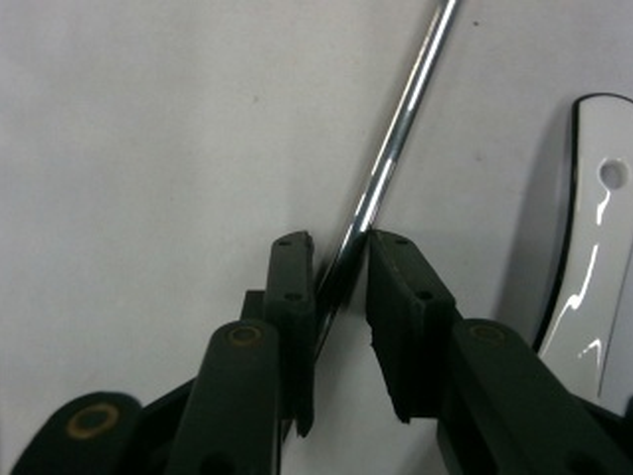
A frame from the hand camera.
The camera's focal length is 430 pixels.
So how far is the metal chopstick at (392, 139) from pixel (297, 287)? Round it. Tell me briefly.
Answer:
Roughly 2 inches.
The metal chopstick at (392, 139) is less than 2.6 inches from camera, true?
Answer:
No.
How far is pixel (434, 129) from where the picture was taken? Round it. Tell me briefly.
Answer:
Looks like 4 inches.
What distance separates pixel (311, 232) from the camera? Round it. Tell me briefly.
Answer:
Roughly 4 inches.
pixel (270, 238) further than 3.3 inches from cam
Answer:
Yes.
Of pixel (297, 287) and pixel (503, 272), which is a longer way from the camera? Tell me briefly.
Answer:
Looks like pixel (503, 272).
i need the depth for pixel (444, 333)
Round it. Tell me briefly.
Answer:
Its depth is about 3 inches.
